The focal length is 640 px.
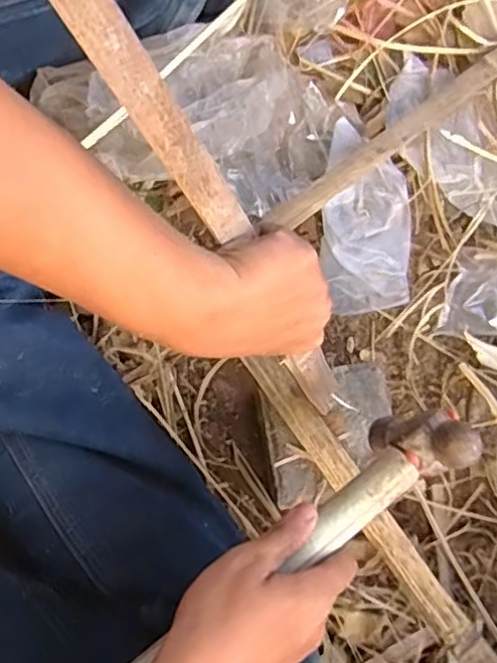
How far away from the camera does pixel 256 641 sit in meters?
0.32

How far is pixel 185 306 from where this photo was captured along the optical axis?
1.029 feet

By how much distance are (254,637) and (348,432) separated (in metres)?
0.19

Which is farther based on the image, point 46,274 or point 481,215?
point 481,215

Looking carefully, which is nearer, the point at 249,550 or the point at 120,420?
the point at 249,550

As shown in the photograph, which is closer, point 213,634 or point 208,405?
point 213,634

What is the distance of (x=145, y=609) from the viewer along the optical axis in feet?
1.28

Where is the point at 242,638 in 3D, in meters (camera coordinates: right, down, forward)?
(-0.003, 0.153, 0.320)

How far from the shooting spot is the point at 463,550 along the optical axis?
1.719ft

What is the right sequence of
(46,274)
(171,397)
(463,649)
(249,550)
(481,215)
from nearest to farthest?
(46,274), (249,550), (463,649), (171,397), (481,215)

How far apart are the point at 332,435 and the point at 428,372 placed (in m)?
0.13

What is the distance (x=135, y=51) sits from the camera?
0.28 m

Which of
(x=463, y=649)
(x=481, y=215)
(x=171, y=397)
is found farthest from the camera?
(x=481, y=215)

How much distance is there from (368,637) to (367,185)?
0.38 m

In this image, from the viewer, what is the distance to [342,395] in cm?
48.9

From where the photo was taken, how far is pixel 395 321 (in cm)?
56.6

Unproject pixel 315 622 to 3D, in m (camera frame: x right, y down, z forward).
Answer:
(0.035, 0.153, 0.339)

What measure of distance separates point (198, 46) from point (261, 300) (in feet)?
1.02

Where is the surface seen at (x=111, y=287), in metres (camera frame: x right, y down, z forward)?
(-0.063, -0.020, 0.290)

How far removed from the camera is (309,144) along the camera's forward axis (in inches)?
23.52

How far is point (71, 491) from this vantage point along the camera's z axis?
435 millimetres

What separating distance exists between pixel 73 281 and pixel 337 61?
0.46 metres

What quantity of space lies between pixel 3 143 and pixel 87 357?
293mm
